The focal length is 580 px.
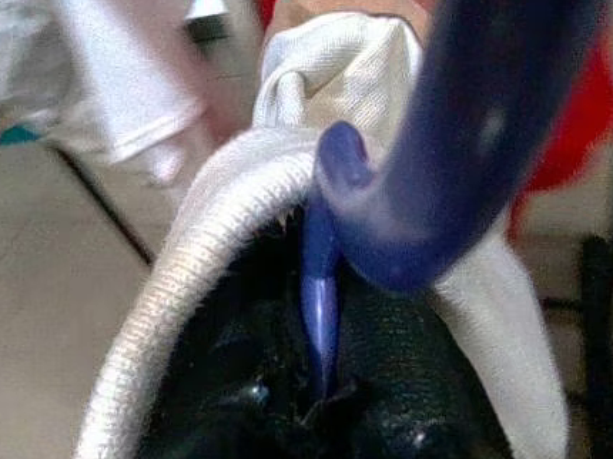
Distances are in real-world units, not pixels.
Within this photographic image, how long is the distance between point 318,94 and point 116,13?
34.1 cm

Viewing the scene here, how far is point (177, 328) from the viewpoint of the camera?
0.231 feet

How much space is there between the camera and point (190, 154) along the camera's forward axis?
463 millimetres

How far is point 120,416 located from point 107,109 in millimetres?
401

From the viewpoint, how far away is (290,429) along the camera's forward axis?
0.061 metres

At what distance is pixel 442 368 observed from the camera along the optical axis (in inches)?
2.50

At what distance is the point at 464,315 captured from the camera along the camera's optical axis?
0.087 meters

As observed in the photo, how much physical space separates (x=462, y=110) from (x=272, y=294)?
31 millimetres

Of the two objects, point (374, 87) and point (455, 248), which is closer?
point (455, 248)

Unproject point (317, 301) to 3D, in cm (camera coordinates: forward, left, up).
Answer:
(7.0, -0.1, -0.8)

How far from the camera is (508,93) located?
0.169 ft

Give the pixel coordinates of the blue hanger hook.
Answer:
(468, 99)

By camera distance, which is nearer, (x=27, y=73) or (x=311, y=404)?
(x=311, y=404)

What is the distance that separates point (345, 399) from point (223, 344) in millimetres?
14

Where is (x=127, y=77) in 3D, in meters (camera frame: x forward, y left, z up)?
(0.427, 0.137, 0.116)

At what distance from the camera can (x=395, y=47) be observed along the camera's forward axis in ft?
0.501

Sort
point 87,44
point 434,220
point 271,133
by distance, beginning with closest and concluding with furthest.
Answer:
point 434,220 → point 271,133 → point 87,44

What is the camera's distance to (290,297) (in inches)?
2.78
